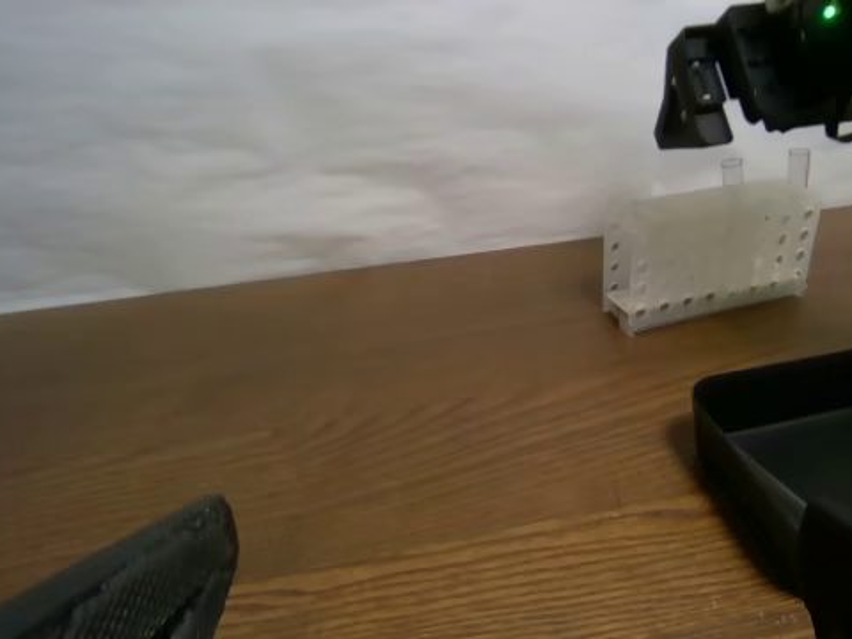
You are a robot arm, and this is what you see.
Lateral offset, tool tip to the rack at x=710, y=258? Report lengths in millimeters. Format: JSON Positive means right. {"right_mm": 141}
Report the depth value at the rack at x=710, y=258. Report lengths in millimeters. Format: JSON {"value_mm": 477}
